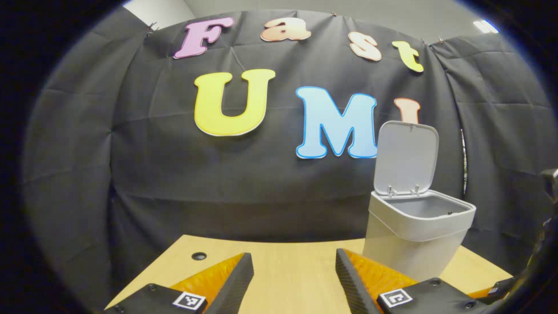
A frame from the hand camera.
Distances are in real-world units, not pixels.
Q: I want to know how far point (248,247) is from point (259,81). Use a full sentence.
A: The estimated distance from point (259,81) to point (248,247) is 77.6 cm.
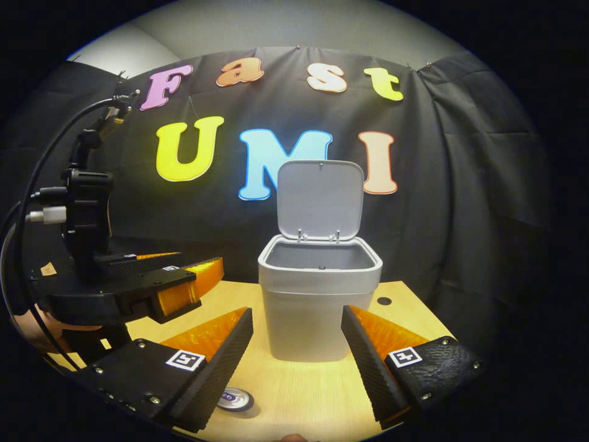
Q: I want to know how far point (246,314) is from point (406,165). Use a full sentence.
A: The estimated distance from point (406,165) to point (246,314) is 84.0 cm.
